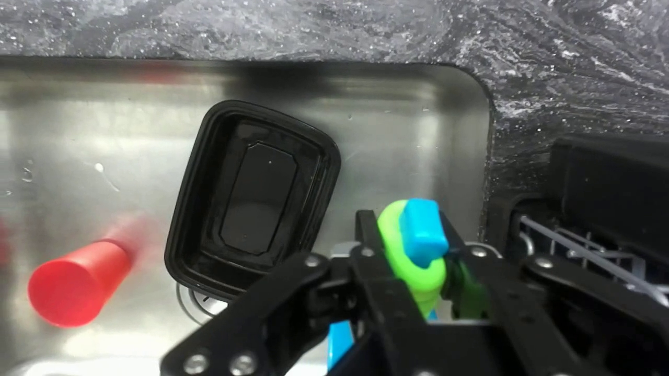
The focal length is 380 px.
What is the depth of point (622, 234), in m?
0.19
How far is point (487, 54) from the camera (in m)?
0.29
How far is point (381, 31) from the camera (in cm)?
28.3
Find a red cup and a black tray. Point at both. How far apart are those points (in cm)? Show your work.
Red cup: pixel (75, 281), depth ≈ 41.1 cm
Black tray: pixel (261, 174), depth ≈ 46.3 cm
Difference in the image plane ≈ 22.3 cm
Depth difference = 46.3 - 41.1 = 5.2 cm
Total distance = sqrt(difference in the image plane^2 + depth difference^2) = sqrt(22.3^2 + 5.2^2) = 22.9 cm
